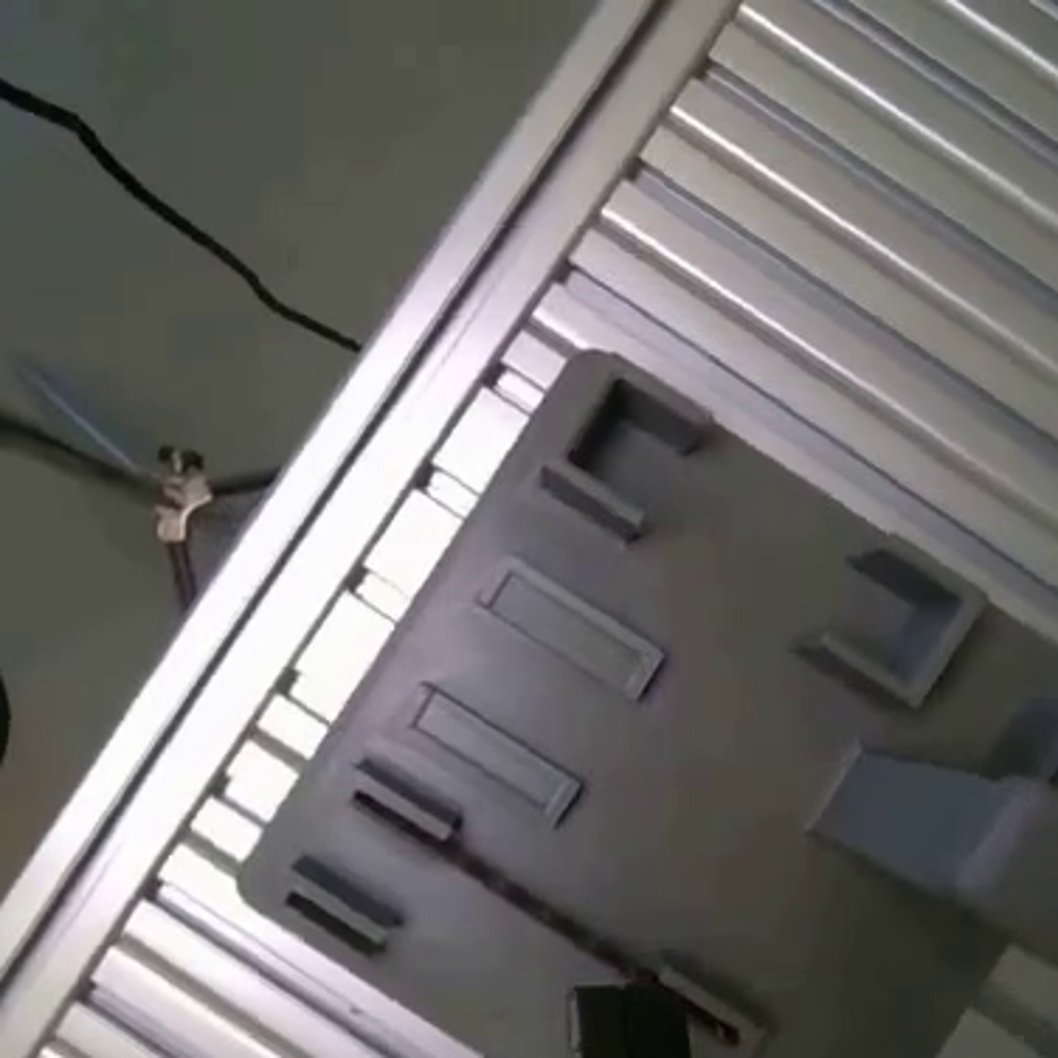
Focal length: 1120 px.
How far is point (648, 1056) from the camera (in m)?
0.139
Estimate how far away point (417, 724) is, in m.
0.341
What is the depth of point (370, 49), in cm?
114.2
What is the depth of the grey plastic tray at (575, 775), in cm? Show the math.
Real size: about 21.5 cm
Edges: (410, 614), (982, 983)
Size in pixels = sqrt((982 - 410)^2 + (983 - 614)^2) = 681 px
Depth = focal length * real size / size in pixels = 1120 * 21.5 / 681 = 35.4 cm
